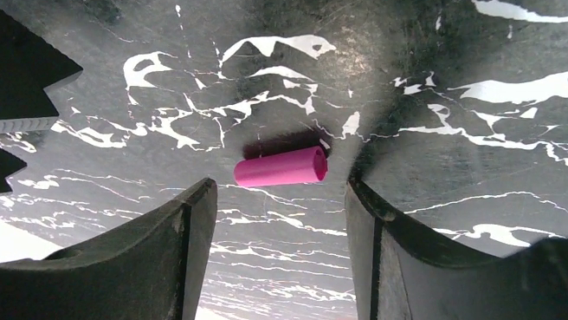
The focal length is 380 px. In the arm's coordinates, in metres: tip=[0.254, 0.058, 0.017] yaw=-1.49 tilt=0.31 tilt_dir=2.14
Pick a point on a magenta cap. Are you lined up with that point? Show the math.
Magenta cap: at (281, 166)
Where the gripper would land: (285, 168)
Error right in the picture: about 0.002 m
Error up in the picture: about 0.017 m
Picture right, in the arm's axes = (cos(yaw), sin(yaw)) = (cos(-1.49), sin(-1.49)) = (0.081, -0.997)
Picture up, in the arm's axes = (-sin(yaw), cos(yaw)) = (0.997, 0.081)
Move = error right * picture right + error up * picture up = 0.002 * (0.081, -0.997) + 0.017 * (0.997, 0.081) = (0.017, -0.001) m
Target = tip + move = (0.254, 0.058) + (0.017, -0.001) = (0.271, 0.057) m
Distance to move = sqrt(0.017^2 + (-0.001)^2) = 0.017 m
Lined up (within 0.02 m)? 0.017 < 0.02, so yes
